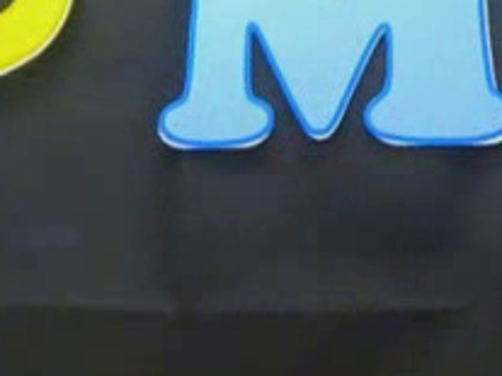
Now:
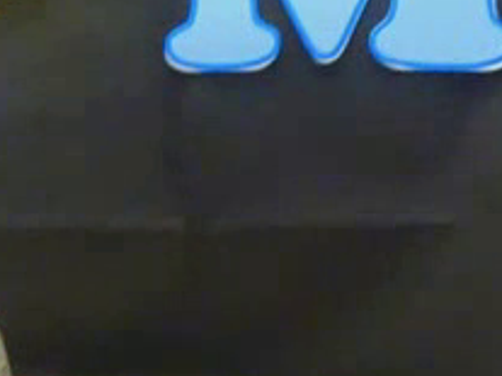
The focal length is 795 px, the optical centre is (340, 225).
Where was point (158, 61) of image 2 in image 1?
[154, 139]
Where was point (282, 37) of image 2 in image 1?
[276, 113]
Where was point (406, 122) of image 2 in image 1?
[405, 199]
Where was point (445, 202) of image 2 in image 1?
[449, 282]
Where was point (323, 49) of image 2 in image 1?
[318, 125]
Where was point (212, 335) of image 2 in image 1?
out of view
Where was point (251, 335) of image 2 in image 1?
out of view
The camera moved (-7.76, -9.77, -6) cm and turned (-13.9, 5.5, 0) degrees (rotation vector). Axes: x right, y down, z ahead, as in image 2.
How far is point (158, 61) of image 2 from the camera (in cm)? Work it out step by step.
In image 1: (154, 139)
Lens distortion: too large to triangulate
Estimated depth ≈ 79.2 cm
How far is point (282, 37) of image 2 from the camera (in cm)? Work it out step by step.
In image 1: (276, 113)
Lens distortion: too large to triangulate
Estimated depth ≈ 79.1 cm
